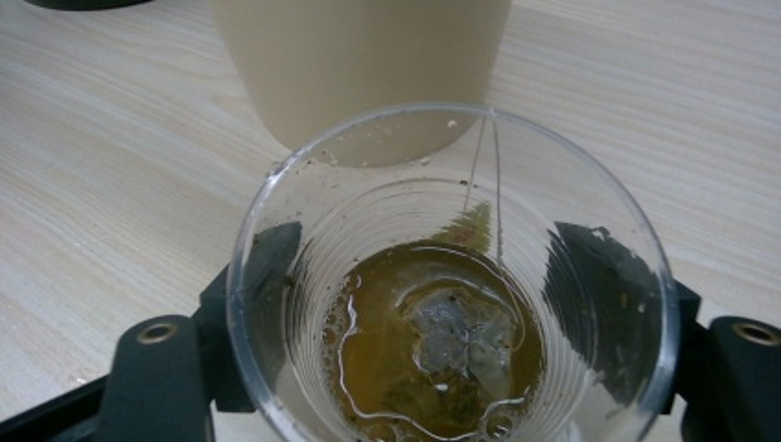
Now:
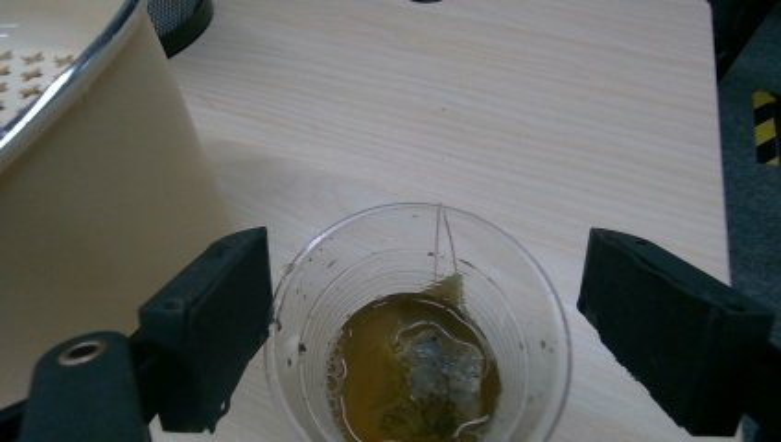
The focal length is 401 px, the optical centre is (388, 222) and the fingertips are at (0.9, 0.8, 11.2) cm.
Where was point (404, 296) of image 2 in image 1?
[424, 245]
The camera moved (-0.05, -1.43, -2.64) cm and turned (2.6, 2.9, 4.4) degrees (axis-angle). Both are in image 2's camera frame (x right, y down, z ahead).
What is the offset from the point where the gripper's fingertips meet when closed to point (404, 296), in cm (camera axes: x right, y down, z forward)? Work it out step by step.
Match in image 1: (424, 245)
Lens distortion: small
Corrected for the turn = (424, 245) rotated by (-2.6, -2.9, -4.4) degrees = (406, 261)
Parallax in y = 261 - 296 = -35 px
Pixels from centre = 261 - 222 = 39 px
Depth = (focal length × move down - pixels from centre × move ahead) / parallax = (401 × (-1.43) - 39 × (-2.64)) / (-35) = (-573.43 - (-102.96)) / (-35) = -470.47 / (-35) = 13.4 cm
Right of the camera = (x - centre x) × depth / focal length = (404 - 388) × 13.4 / 401 = 0.5 cm
Down from the camera = (y - centre y) × depth / focal length = (296 - 222) × 13.4 / 401 = 2.5 cm
From the fingertips = (right, down, depth) - fingertips = (0.5, 2.5, 13.4) - (0.9, 0.8, 11.2) = (-0.4, 1.7, 2.2) cm
If I closed now, would that point be between the fingertips? no
